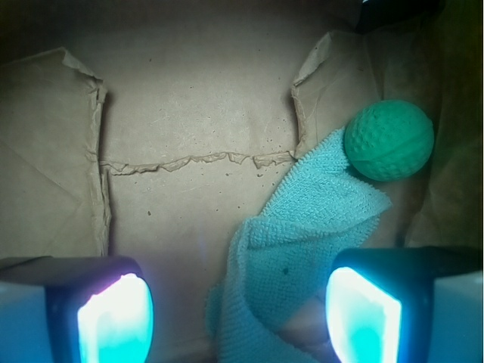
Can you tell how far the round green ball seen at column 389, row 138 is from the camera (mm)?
106 millimeters
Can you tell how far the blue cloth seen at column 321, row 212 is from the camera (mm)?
121 millimeters
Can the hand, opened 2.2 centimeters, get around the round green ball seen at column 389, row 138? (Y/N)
N
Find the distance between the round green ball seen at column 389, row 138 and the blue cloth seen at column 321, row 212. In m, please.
0.045 meters
